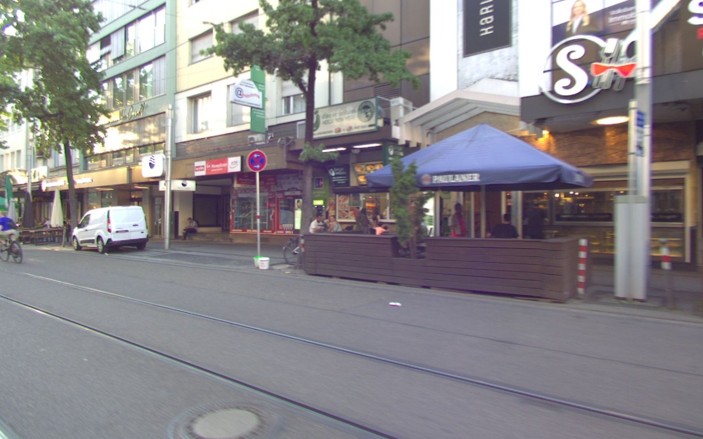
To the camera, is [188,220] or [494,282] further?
[188,220]

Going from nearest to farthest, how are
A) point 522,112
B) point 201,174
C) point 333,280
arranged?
point 333,280 < point 522,112 < point 201,174

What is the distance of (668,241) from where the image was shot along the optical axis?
23.4 ft

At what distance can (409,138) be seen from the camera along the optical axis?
1351 centimetres

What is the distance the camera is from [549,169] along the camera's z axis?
7941 mm

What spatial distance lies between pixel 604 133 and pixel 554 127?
1.15 m

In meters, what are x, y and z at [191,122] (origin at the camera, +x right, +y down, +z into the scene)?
(-8.46, -4.99, 23.46)

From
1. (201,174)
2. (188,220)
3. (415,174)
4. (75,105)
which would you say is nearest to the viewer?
(415,174)

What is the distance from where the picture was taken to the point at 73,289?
30.8ft

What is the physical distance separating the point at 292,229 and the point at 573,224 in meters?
10.4

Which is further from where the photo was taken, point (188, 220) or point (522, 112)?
point (188, 220)

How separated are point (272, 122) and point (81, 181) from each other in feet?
43.5

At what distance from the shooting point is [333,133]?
1397 cm

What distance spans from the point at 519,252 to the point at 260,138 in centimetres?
1323

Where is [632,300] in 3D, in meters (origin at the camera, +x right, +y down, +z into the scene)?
(4.49, 1.26, 7.59)

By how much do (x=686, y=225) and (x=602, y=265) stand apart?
4803mm

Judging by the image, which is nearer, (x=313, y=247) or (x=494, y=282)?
(x=494, y=282)

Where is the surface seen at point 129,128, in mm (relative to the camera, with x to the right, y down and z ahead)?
(-13359, -5351, 26488)

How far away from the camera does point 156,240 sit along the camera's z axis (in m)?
24.4

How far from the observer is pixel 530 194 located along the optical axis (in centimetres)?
1339

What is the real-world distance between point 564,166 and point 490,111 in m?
6.02

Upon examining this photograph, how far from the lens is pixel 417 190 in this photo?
922 centimetres

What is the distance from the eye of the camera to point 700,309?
282 inches
